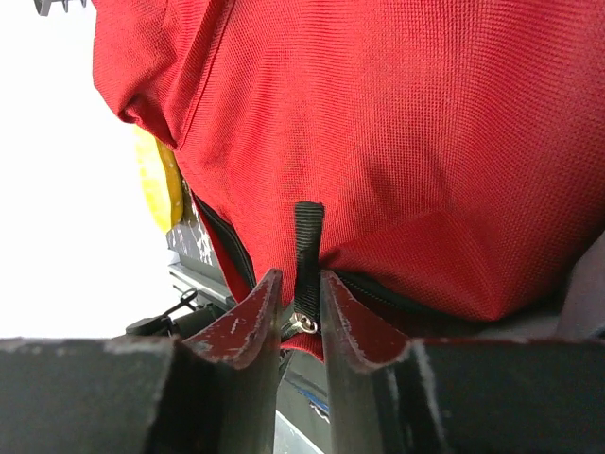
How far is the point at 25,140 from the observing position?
63.5 cm

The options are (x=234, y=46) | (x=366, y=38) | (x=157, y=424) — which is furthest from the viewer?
(x=234, y=46)

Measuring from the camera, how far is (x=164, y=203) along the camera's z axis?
2.169 feet

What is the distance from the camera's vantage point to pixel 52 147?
65.6 centimetres

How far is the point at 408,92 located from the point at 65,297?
76.3 centimetres

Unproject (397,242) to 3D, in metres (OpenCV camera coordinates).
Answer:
(0.040, 0.005, 0.162)

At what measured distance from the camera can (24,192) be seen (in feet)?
2.101

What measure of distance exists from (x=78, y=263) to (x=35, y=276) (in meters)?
0.071

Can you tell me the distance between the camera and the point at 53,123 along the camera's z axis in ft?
2.147

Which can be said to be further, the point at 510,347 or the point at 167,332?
the point at 167,332

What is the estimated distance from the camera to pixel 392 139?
5.42 inches

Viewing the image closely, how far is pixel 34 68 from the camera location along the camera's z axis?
0.635m

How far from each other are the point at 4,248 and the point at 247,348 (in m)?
0.748

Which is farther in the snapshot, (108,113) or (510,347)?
(108,113)

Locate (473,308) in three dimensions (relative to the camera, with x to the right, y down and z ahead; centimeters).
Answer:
(6.8, 3.2, 15.1)

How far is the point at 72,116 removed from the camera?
0.668 metres

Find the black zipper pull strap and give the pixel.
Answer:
(307,241)

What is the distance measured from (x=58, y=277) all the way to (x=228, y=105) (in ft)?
2.166

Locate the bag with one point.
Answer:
[406,142]
